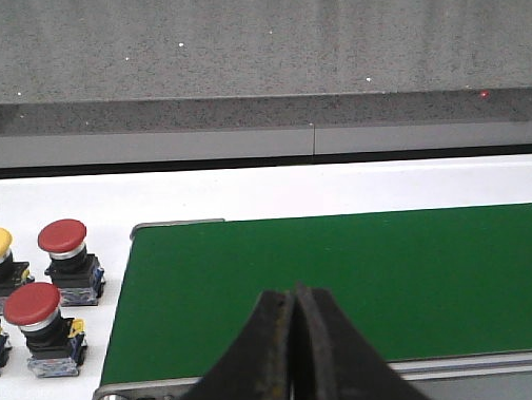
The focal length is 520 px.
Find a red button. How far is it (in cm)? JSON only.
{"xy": [33, 302], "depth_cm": 36.6}
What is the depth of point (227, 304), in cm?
37.4
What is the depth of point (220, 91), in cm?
57.8
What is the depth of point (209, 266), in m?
0.405
